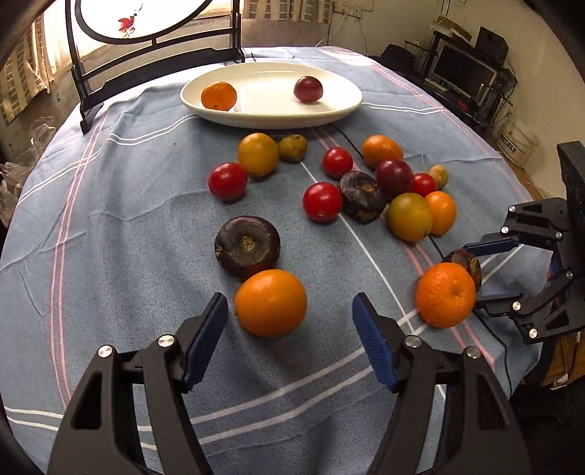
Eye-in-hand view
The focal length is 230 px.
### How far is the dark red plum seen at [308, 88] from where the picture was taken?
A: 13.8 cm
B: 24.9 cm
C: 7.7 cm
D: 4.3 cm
B

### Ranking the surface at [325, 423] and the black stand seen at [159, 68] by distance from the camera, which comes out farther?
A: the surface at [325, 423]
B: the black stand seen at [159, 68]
B

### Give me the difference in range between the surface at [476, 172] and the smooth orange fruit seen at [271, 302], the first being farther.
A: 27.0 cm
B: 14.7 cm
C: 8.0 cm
B

